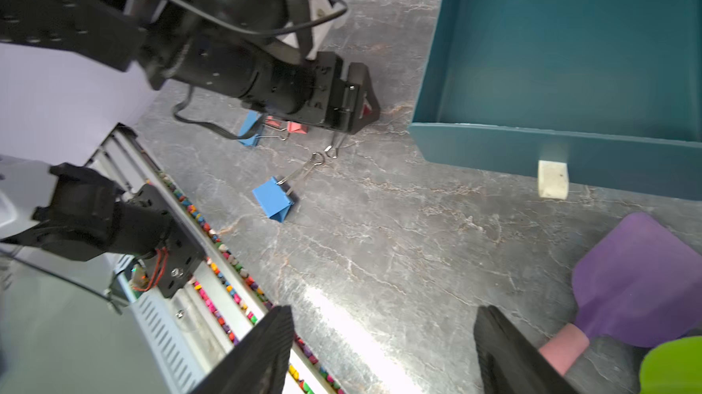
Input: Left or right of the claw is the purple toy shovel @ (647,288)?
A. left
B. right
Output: B.
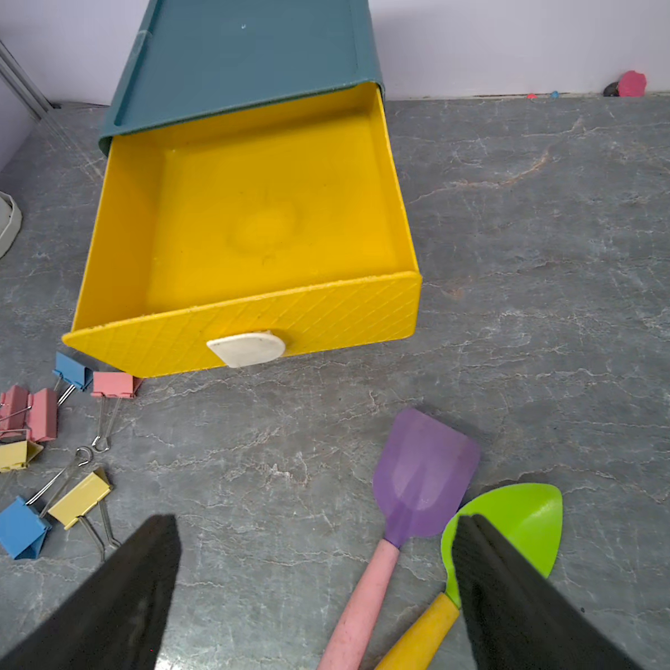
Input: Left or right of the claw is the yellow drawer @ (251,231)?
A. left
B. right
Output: A.
